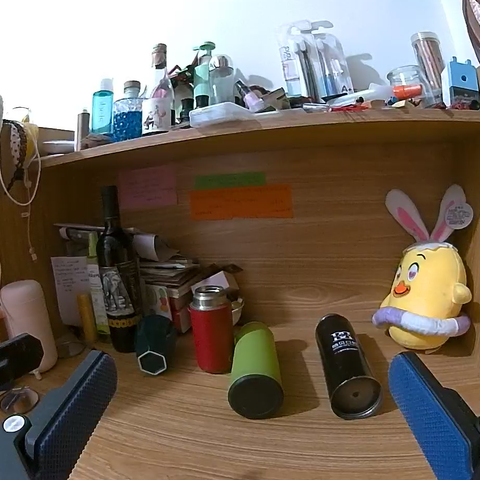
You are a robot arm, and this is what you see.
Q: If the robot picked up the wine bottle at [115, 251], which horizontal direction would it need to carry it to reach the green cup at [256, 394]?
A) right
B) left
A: A)
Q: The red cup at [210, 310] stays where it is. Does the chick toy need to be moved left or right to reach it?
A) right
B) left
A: B)
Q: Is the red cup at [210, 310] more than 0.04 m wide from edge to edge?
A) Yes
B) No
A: A)
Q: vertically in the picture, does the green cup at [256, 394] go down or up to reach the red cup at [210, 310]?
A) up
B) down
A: A)
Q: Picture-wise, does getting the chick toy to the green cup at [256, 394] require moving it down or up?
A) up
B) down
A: B)
